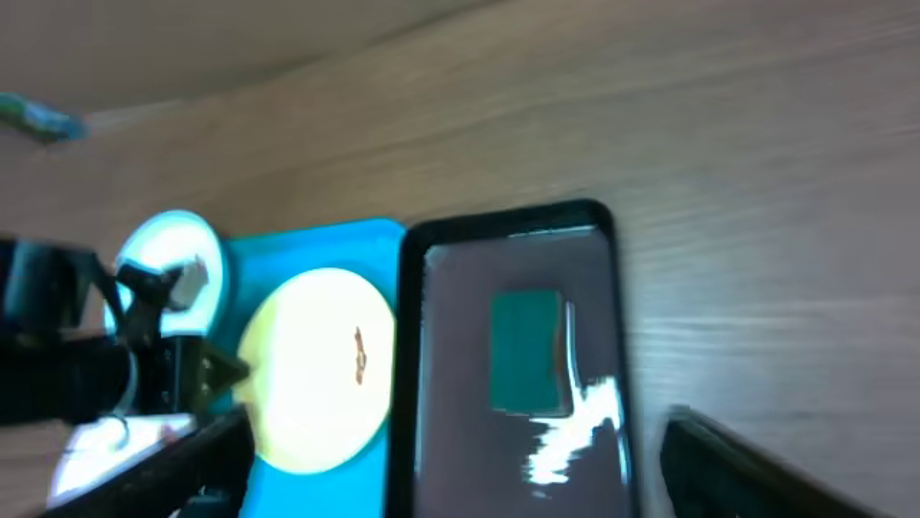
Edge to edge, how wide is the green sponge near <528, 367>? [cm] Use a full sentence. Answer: A gripper closing on the green sponge near <528, 367> needs an opening of about 5.7 cm.
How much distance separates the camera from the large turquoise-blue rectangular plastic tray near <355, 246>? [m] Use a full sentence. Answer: The distance between the lens and the large turquoise-blue rectangular plastic tray near <355, 246> is 0.487 m.
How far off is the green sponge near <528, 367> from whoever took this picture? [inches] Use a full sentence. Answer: The range from the camera to the green sponge near <528, 367> is 13.7 in.
